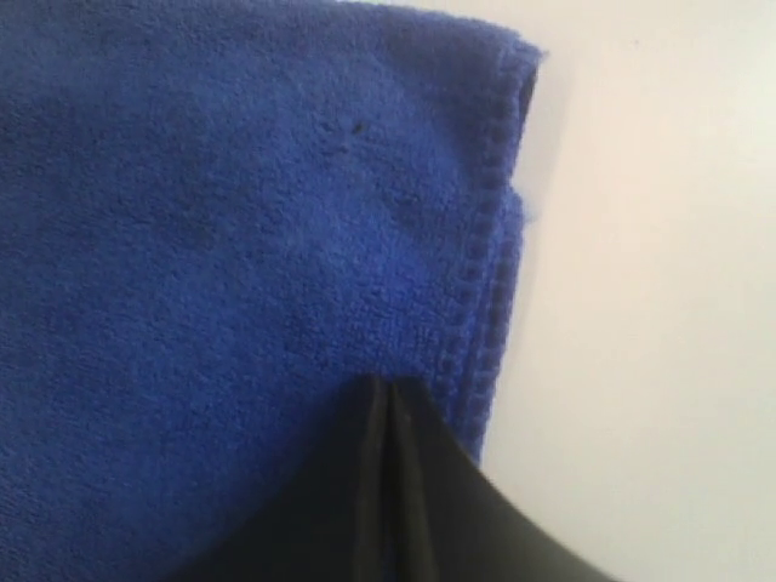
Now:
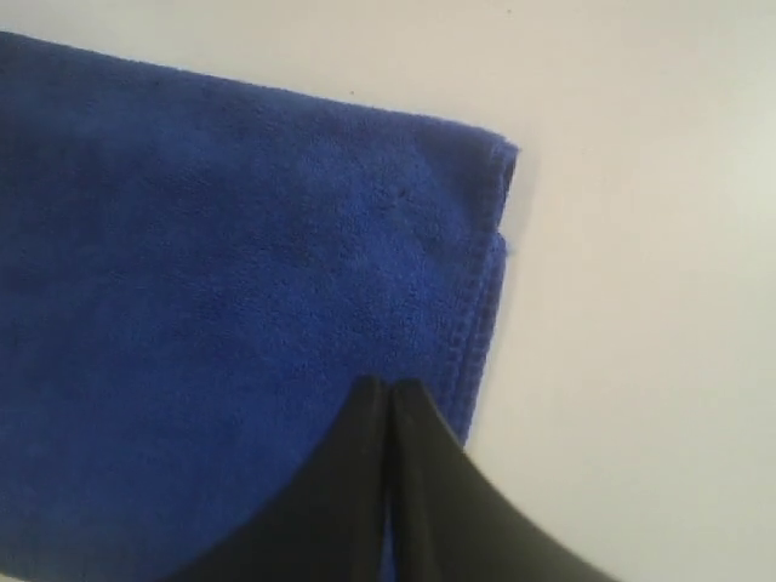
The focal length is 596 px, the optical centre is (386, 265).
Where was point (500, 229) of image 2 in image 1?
[513, 182]
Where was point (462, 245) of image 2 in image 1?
[454, 210]
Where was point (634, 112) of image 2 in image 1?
out of view
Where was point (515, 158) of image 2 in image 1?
[537, 66]
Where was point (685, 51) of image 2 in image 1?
out of view
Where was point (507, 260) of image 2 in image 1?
[525, 229]
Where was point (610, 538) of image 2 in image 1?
out of view
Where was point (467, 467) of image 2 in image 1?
on the gripper
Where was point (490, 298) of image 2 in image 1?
[500, 294]
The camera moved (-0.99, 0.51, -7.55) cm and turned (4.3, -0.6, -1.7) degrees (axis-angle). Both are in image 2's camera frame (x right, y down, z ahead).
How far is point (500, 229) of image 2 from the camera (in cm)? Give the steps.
Same point in image 1: (513, 182)
Lens distortion: small
Without the rotation = (513, 182) rotated by (-4.3, 0.6, 1.7) degrees = (520, 231)
Disparity in x = 520 - 500 = 20 px
Pixels from centre = 520 - 386 = 134 px
Depth = (focal length · move right - pixels from centre · move ahead) / disparity = (596 · (-0.99) - 134 · (-7.55)) / 20 = (-590.04 - (-1011.7)) / 20 = 421.66 / 20 = 21.1 cm
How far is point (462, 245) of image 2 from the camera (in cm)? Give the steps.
Same point in image 1: (454, 210)
Lens distortion: small
Without the rotation = (454, 210) rotated by (-4.3, 0.6, 1.7) degrees = (461, 257)
Disparity in y = 257 - 245 = 12 px
Pixels from centre = 257 - 265 = -8 px
Depth = (focal length · move down - pixels from centre · move ahead) / disparity = (596 · 0.51 - (-8) · (-7.55)) / 12 = (303.96 - 60.4) / 12 = 243.56 / 12 = 20.3 cm
